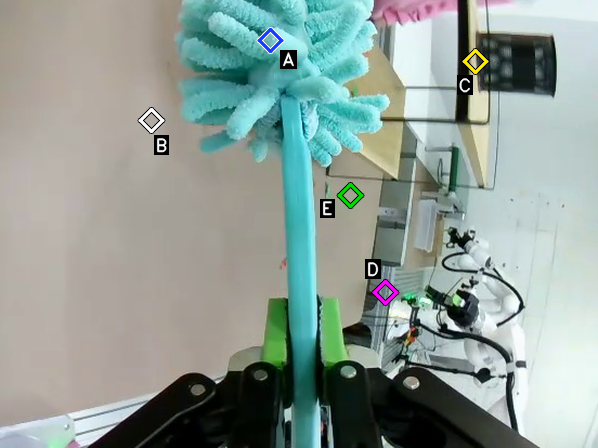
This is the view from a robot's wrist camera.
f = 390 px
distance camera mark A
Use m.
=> 0.117m
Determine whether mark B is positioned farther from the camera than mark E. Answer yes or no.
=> no
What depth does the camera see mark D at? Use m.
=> 2.110m
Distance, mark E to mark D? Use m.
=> 1.249m
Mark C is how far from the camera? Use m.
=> 0.350m
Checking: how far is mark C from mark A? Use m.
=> 0.320m
